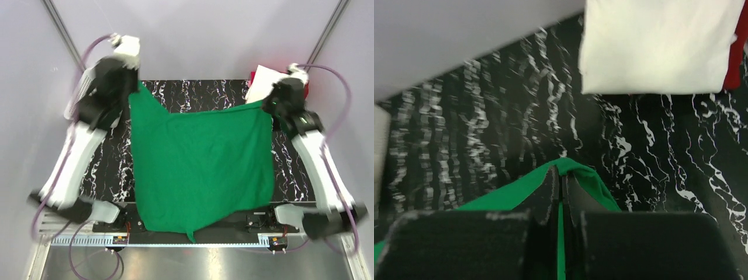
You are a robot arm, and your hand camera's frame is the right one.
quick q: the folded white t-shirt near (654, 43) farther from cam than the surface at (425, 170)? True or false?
False.
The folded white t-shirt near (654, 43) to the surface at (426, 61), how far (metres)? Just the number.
0.573
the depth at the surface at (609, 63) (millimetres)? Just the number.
382
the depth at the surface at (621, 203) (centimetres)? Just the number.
43.0
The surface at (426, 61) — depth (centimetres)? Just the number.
60.7
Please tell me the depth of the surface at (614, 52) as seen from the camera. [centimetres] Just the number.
37.7
